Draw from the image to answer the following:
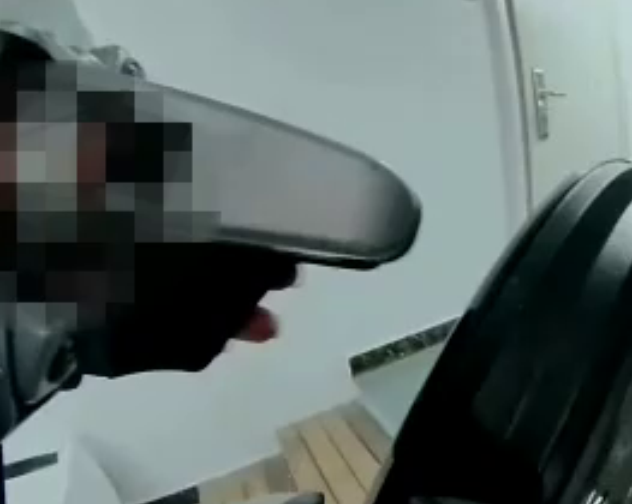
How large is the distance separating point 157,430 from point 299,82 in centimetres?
123.9

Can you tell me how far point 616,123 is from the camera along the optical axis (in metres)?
1.659

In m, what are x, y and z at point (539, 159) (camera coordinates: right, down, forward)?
(1.010, -0.463, 1.493)

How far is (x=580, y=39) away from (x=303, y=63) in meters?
1.499

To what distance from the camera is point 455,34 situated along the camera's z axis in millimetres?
1310

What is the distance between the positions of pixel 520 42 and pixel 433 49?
18.82 inches

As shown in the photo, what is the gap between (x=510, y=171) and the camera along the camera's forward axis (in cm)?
146.6

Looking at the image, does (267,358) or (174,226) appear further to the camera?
(267,358)

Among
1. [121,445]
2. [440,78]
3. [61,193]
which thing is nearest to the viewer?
[61,193]

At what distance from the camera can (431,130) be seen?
1.325m

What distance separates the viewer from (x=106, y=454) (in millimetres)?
1051

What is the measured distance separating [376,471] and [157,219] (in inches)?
42.40

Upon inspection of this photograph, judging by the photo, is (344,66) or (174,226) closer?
(174,226)

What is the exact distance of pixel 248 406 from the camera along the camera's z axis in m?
1.210

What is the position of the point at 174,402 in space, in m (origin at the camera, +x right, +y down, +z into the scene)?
(-0.485, 0.484, 1.118)

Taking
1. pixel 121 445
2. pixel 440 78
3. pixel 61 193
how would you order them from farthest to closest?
pixel 440 78
pixel 121 445
pixel 61 193

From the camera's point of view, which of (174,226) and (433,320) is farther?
(433,320)

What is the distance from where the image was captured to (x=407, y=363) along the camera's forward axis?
1346 millimetres

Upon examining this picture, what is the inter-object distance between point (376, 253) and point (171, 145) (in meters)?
0.059

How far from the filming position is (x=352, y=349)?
52.08 inches

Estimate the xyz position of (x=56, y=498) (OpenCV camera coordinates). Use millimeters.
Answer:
(-639, 543, 652)

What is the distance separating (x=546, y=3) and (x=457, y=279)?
4.675 ft

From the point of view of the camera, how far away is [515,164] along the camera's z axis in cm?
146.1
